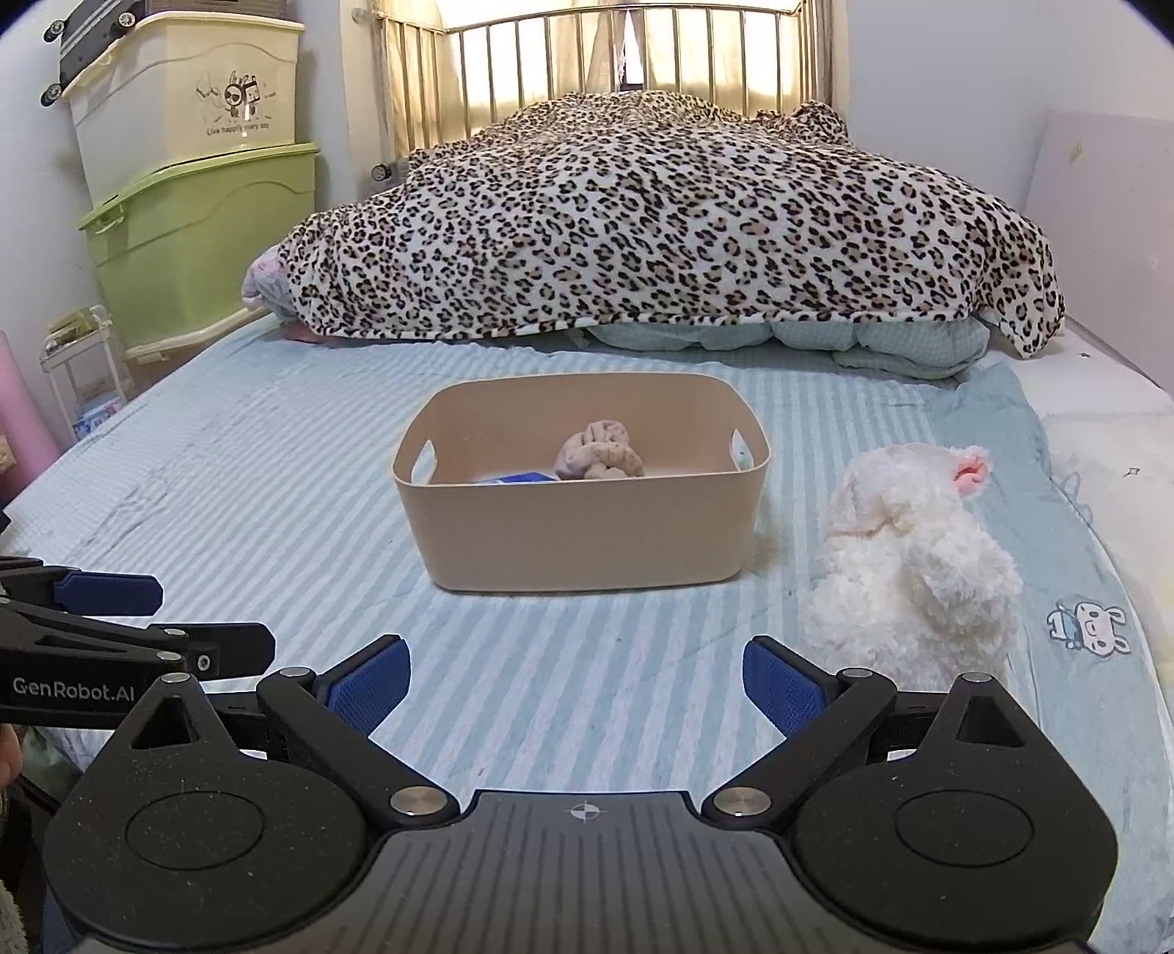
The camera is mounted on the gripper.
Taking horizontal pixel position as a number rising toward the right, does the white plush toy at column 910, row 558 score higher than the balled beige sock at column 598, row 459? yes
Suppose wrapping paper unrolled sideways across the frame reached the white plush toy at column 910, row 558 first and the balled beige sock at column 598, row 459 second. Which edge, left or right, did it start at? right
